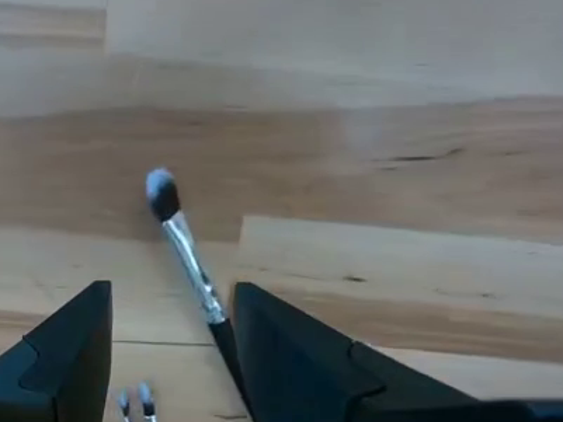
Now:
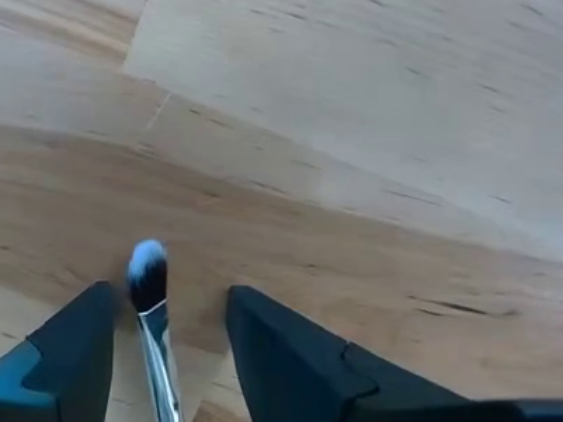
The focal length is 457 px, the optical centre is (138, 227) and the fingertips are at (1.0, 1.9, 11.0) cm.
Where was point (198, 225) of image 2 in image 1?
[192, 148]
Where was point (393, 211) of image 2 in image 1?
[339, 98]
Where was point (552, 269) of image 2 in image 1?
[479, 108]
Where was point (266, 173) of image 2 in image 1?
[233, 97]
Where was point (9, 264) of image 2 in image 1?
[66, 216]
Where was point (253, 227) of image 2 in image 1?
[234, 139]
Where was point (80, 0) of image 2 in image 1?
[53, 10]
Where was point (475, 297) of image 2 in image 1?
[421, 147]
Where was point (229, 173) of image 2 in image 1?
[205, 104]
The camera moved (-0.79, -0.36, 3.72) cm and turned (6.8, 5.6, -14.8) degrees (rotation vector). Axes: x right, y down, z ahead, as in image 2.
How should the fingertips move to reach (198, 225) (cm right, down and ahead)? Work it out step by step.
Match in image 1: (192, 148)
Lens distortion: small
Corrected for the turn = (192, 148) rotated by (-6.8, -5.6, 14.8) degrees = (158, 213)
Disparity in x = 158 − 198 = -40 px
Pixels from centre = 158 − 138 = 20 px
Depth = (focal length × move right − pixels from centre × move ahead) / disparity = (457 × (-0.79) − 20 × 3.72) / (-40) = (-361.03 − 74.4) / (-40) = -435.43 / (-40) = 10.9 cm
Right of the camera = (x − centre x) × depth / focal length = (198 − 138) × 10.9 / 457 = 1.4 cm
Down from the camera = (y − centre y) × depth / focal length = (225 − 227) × 10.9 / 457 = 0.0 cm
Offset = (right, down, depth) − fingertips = (1.4, 0.0, 10.9) − (1.0, 1.9, 11.0) = (0.4, -1.9, -0.1) cm
Between the fingers? no
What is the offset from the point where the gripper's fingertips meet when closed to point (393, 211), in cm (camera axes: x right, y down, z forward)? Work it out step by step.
Match in image 1: (339, 98)
Lens distortion: small
Corrected for the turn = (339, 98) rotated by (-6.8, -5.6, 14.8) degrees = (303, 205)
Disparity in x = 303 − 393 = -90 px
Pixels from centre = 303 − 138 = 165 px
Depth = (focal length × move right − pixels from centre × move ahead) / disparity = (457 × (-0.79) − 165 × 3.72) / (-90) = (-361.03 − 613.8) / (-90) = -974.83 / (-90) = 10.8 cm
Right of the camera = (x − centre x) × depth / focal length = (393 − 138) × 10.8 / 457 = 6.0 cm
Down from the camera = (y − centre y) × depth / focal length = (211 − 227) × 10.8 / 457 = -0.4 cm
Offset = (right, down, depth) − fingertips = (6.0, -0.4, 10.8) − (1.0, 1.9, 11.0) = (5.0, -2.3, -0.2) cm
Between the fingers? no
